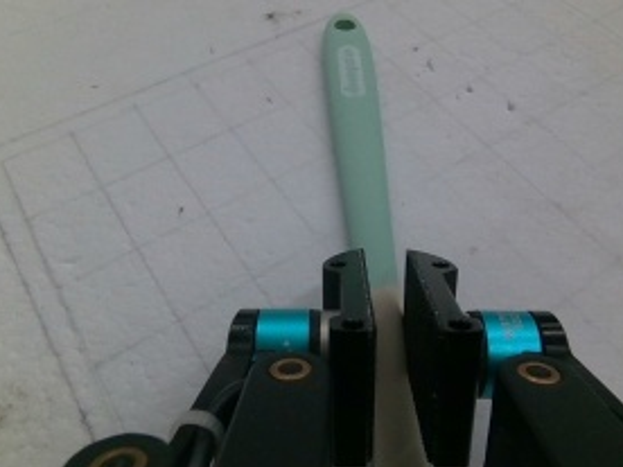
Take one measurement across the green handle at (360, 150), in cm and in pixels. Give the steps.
Real size ≈ 1.4 cm
Edge pixels: (335, 153), (383, 148)
Size in pixels = sqrt((383 - 335)^2 + (153 - 148)^2) = 48 px
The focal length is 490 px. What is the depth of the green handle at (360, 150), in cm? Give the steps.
Distance from the camera = focal length * real size / size in pixels = 490 * 1.4 / 48 = 14.3 cm
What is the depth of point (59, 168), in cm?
13.5
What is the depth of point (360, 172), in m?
0.135
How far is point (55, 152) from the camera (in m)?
0.138
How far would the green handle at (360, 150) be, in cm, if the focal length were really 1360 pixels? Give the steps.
Distance from the camera = focal length * real size / size in pixels = 1360 * 1.4 / 48 = 39.7 cm
